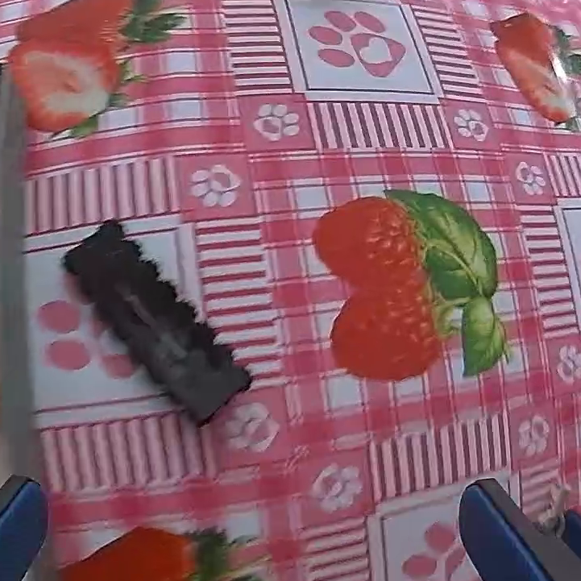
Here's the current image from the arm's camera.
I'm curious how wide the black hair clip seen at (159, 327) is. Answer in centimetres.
2.6 cm
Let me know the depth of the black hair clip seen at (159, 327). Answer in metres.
0.176 m
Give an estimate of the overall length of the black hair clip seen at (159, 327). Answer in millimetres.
79 mm
